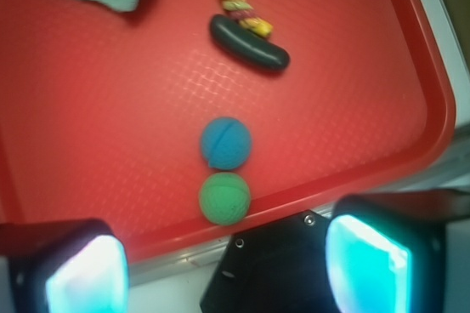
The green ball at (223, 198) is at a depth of 202 millimeters.
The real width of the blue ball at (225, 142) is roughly 38 millimeters.
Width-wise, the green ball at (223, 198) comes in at 38 millimeters.
